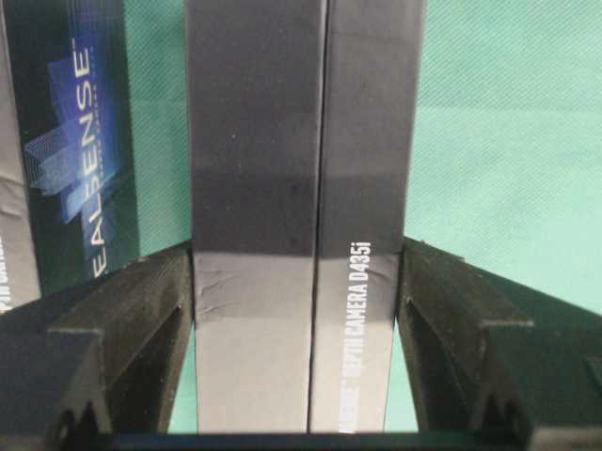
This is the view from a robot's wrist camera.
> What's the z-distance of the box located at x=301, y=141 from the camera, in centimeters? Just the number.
13.6
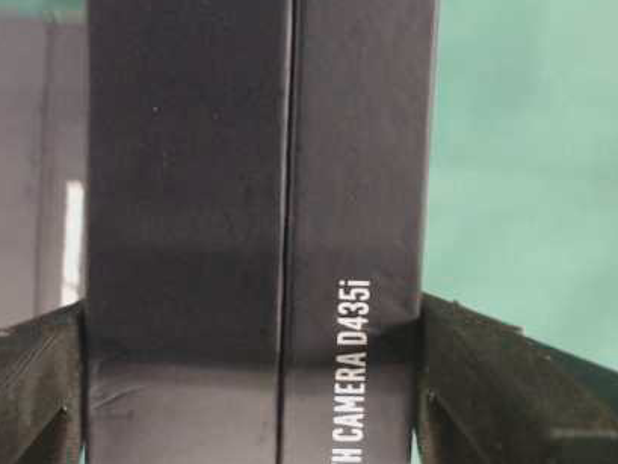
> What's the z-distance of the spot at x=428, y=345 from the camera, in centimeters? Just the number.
14.1
